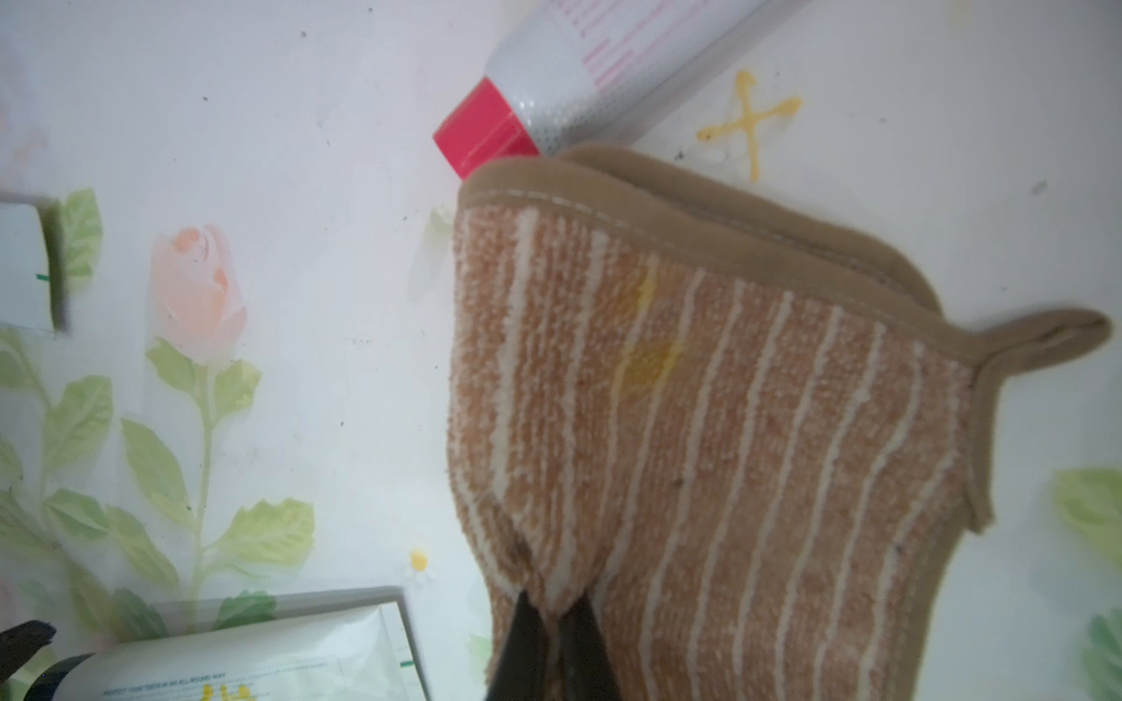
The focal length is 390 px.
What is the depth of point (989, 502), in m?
0.113
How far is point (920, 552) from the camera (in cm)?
11.5
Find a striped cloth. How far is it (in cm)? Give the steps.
Location: (728, 425)
Edge pixels: (449, 420), (992, 435)
Span in the image = sqrt((992 - 449)**2 + (435 - 420)**2) = 543 px
Real span ~ 15.0 cm
Depth = focal length * real span / span in the image = 390 * 15.0 / 543 = 10.8 cm
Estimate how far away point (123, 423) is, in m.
0.170
